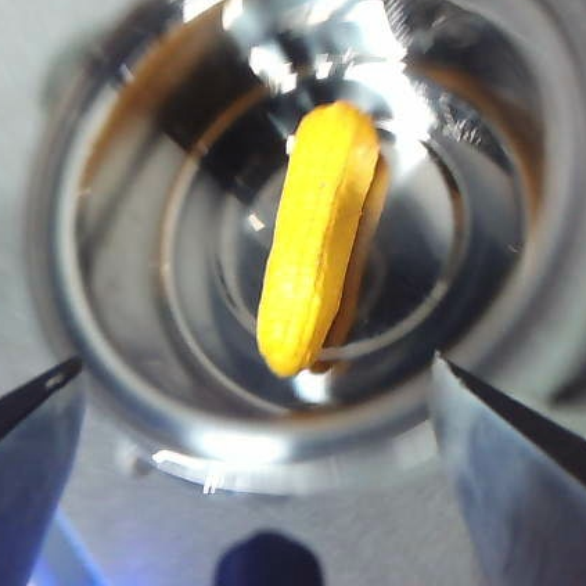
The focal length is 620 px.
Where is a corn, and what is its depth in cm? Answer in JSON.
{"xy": [329, 176], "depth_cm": 28.1}
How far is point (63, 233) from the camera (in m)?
0.27
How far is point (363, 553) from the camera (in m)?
0.31
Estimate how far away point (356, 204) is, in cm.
29.3
